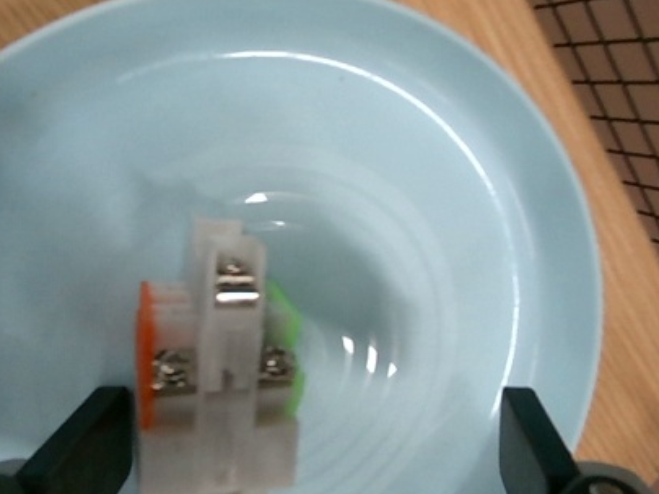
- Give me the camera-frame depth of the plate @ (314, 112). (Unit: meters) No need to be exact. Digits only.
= 0.15
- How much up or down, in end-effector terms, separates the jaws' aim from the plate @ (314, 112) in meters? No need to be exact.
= 0.08 up
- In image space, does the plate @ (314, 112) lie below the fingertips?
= no
